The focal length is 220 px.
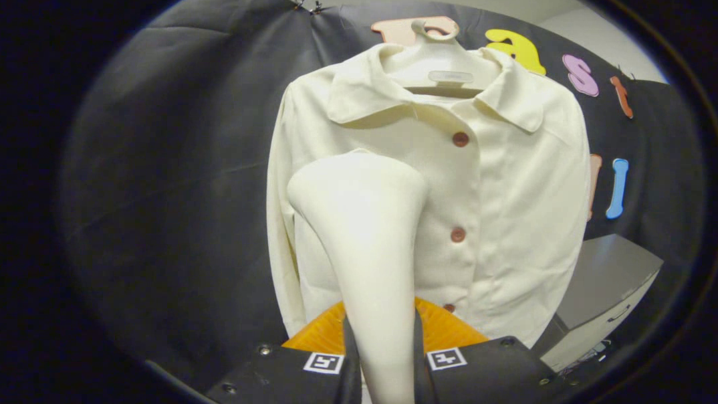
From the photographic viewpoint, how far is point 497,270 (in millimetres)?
183

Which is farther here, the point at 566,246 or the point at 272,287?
the point at 272,287

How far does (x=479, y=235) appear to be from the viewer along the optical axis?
185mm

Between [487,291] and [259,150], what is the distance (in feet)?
1.581

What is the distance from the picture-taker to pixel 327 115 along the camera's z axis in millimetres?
207

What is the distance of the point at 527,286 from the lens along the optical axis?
17.4 centimetres

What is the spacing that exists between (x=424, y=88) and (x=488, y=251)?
0.682 ft

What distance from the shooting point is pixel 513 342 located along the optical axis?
5.1 cm

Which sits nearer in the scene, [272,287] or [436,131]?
[436,131]

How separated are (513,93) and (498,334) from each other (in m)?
0.344

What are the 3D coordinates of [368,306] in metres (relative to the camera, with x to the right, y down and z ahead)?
(0.003, 0.059, 0.096)

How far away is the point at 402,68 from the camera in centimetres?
19.9

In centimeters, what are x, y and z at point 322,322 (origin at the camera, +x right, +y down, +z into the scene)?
(-2.3, 7.6, 10.1)

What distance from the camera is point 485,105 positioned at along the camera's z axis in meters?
0.170

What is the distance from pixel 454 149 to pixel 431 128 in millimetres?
31

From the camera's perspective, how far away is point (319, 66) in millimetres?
498

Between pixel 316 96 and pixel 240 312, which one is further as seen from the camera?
pixel 240 312
